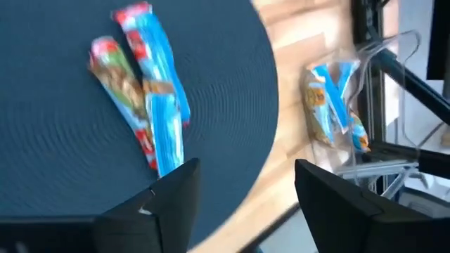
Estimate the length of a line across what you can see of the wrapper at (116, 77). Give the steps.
Physical size ≈ 10.6 cm
Edge pixels: (94, 40), (152, 139)
Size in the image = √((152 − 94)² + (139 − 40)²) = 115 px
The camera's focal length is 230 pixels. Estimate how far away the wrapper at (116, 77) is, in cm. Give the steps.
Depth = focal length × physical size / size in the image = 230 × 10.6 / 115 = 21.2 cm
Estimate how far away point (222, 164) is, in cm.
31.1
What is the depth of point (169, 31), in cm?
24.3
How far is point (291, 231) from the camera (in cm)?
42.8
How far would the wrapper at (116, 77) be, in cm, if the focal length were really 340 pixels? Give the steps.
Depth = focal length × physical size / size in the image = 340 × 10.6 / 115 = 31.3 cm
